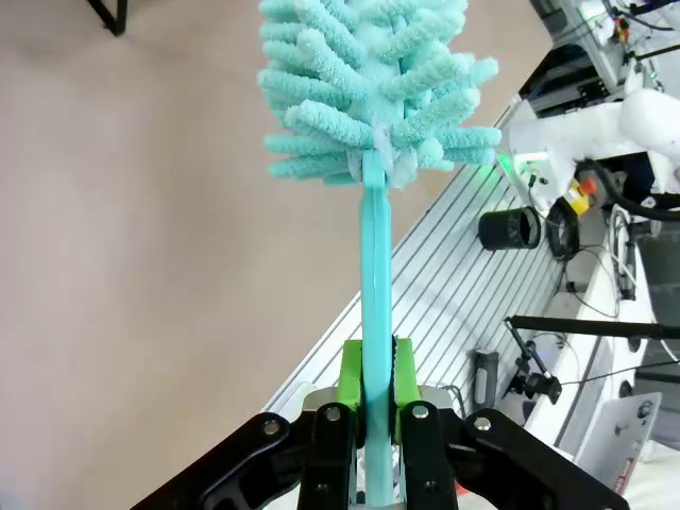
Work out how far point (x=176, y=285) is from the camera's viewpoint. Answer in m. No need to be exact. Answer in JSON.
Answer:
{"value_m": 0.33}
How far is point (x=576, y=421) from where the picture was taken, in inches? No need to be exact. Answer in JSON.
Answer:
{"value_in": 30}
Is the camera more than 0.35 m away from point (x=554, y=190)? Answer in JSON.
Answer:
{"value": true}
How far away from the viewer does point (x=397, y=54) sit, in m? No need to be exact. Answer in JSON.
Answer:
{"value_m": 0.10}
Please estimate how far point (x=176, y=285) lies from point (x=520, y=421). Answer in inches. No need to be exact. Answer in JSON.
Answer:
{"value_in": 28}
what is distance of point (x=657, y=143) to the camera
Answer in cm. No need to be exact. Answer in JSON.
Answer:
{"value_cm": 48}
